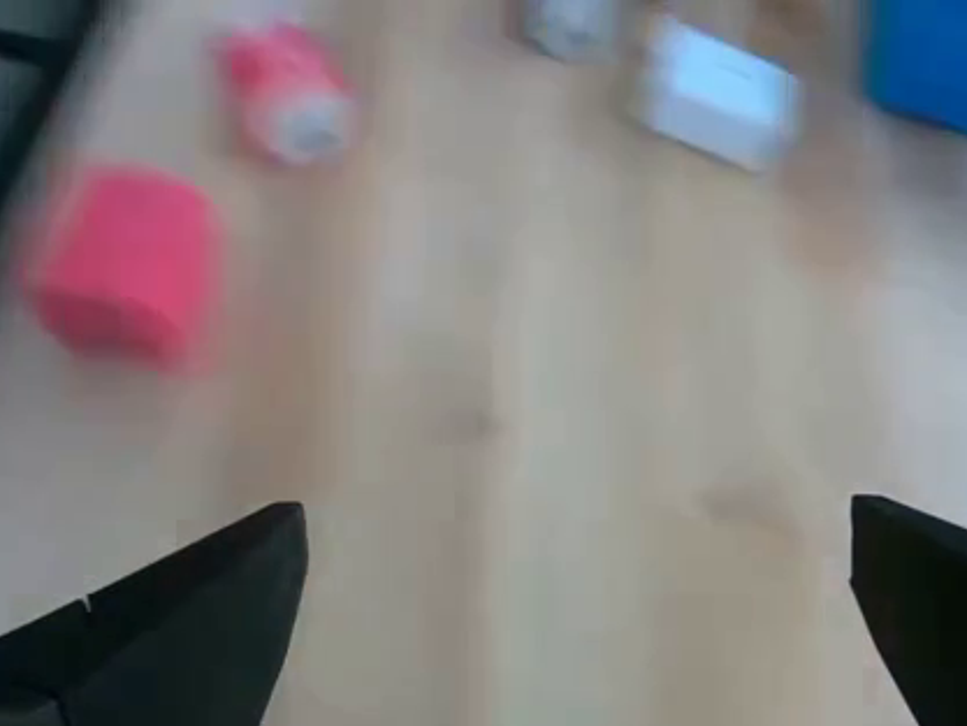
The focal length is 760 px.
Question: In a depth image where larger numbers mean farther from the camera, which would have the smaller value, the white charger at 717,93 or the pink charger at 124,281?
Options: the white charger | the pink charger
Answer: the pink charger

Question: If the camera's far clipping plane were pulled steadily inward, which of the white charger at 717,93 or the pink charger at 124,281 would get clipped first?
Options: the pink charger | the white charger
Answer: the white charger

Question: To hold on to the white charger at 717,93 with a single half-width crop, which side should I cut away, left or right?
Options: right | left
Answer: left

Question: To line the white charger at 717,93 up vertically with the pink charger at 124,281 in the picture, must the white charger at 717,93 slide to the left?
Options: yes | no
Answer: yes

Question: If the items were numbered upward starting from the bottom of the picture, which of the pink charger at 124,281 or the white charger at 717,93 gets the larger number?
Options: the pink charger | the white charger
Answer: the white charger

